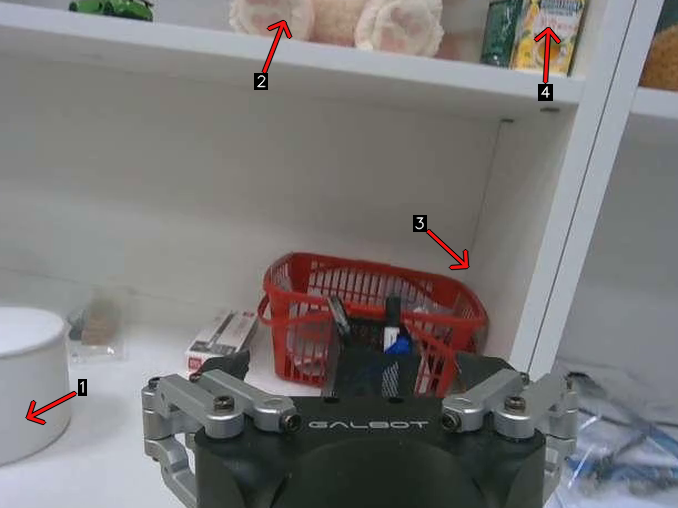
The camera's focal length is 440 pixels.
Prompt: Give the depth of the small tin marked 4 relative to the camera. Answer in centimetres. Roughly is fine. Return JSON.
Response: {"value_cm": 35}

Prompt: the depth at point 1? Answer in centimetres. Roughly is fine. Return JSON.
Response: {"value_cm": 33}

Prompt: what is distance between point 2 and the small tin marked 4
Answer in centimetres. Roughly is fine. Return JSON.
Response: {"value_cm": 22}

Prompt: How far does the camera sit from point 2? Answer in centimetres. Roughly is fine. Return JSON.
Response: {"value_cm": 36}

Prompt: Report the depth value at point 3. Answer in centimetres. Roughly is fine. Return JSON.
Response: {"value_cm": 61}

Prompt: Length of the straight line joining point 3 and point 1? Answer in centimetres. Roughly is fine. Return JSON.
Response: {"value_cm": 52}

